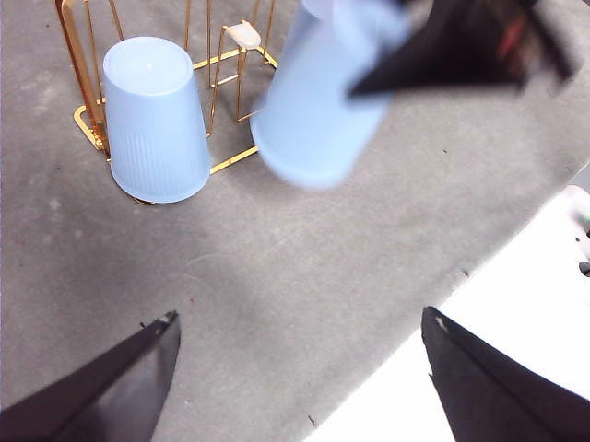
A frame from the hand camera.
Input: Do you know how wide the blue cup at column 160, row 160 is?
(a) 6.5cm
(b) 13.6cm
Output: a
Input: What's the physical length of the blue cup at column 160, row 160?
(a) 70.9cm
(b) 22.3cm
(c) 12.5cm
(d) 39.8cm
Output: c
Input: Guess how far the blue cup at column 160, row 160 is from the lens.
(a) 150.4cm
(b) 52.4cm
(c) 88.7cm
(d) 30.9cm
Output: d
